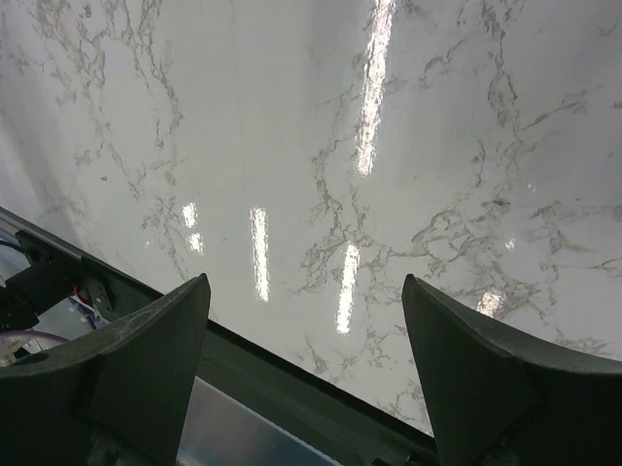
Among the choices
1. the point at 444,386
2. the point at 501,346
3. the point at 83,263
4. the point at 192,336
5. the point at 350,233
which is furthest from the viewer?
the point at 83,263

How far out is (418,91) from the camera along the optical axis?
182 mm

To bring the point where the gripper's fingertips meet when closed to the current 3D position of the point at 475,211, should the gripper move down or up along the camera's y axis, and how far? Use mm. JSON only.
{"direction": "up", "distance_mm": 33}

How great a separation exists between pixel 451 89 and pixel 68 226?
1.574 ft

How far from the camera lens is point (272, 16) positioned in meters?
0.199

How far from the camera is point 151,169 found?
32.3cm

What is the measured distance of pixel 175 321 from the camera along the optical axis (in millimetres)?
113

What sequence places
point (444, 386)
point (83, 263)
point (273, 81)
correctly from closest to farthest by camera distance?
point (444, 386) → point (273, 81) → point (83, 263)

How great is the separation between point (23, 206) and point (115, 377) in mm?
566

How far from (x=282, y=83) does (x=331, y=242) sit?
0.351 feet

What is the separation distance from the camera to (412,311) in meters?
0.136

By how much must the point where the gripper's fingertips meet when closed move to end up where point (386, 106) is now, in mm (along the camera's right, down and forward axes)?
(41, -86, 45)

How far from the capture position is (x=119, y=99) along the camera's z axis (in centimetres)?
29.6

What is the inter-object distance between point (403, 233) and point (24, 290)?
19.63 inches

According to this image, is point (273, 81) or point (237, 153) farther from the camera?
point (237, 153)

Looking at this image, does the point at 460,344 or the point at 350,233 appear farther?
the point at 350,233

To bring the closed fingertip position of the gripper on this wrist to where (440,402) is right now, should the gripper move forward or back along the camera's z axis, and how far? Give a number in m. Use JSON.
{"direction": "back", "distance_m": 0.041}

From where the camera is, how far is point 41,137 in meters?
0.390

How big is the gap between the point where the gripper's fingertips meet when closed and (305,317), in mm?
181

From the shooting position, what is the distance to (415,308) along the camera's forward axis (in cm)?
13.2

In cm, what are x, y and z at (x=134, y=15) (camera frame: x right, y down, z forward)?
(-11.3, -14.2, 24.4)

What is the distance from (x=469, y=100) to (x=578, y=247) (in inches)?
3.49

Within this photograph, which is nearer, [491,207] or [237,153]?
[491,207]

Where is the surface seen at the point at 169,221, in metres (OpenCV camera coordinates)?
(-0.129, -0.011, 0.351)

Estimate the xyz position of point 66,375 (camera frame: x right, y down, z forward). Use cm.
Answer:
(-4.1, 2.4, 6.3)

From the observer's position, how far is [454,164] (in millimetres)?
192
